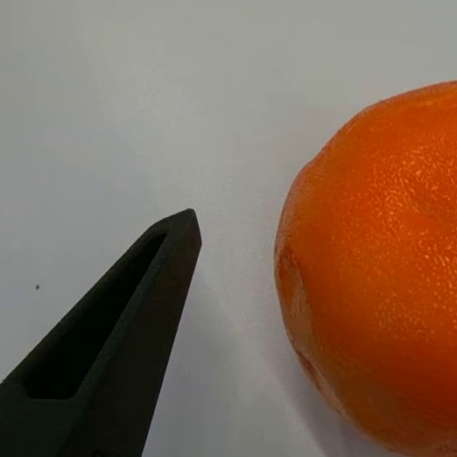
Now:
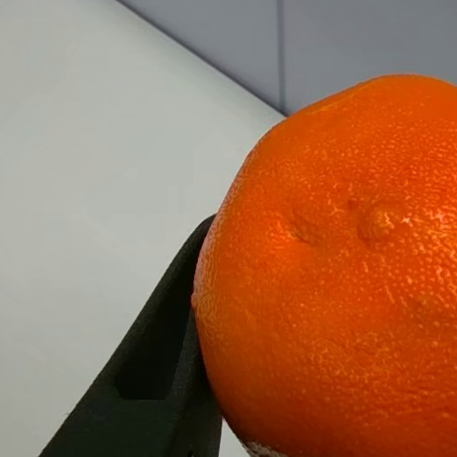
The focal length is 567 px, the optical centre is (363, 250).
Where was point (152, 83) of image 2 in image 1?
out of view
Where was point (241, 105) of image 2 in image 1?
out of view
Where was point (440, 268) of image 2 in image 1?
moved
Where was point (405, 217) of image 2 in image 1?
moved
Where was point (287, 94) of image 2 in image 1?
out of view
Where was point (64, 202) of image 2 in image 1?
out of view
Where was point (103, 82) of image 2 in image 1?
out of view
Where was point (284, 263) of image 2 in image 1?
moved
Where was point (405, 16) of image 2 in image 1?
out of view
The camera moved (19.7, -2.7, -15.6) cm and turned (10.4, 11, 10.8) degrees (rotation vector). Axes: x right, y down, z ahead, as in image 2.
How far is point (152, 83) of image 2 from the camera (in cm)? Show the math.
In image 1: out of view, so can't triangulate
Depth ≈ 48.5 cm
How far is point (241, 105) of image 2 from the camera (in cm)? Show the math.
In image 1: out of view, so can't triangulate
Depth ≈ 48.0 cm
